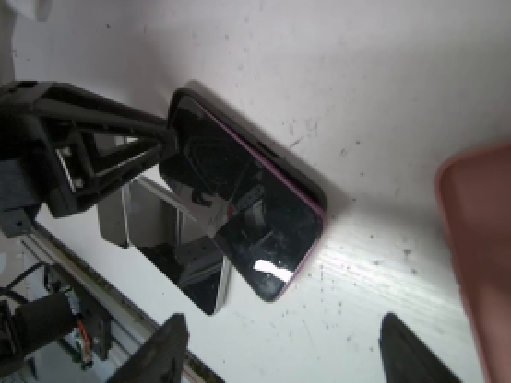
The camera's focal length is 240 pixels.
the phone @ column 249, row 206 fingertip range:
8.6 cm
